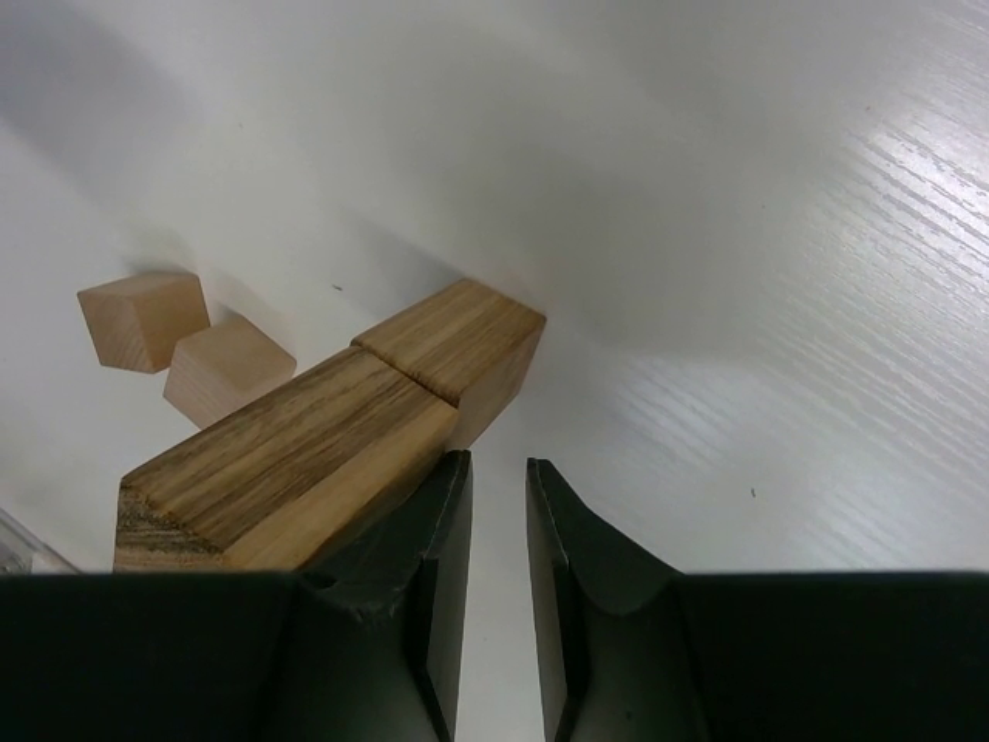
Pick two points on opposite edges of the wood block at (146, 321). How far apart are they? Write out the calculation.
Real span: about 3.7 cm
Edge pixels: (135, 277), (160, 370)
Apparent span = sqrt((160 - 135)^2 + (370 - 277)^2) = 96 px
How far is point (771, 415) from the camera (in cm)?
16.7
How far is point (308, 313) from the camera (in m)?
0.217
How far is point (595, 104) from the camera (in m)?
0.153
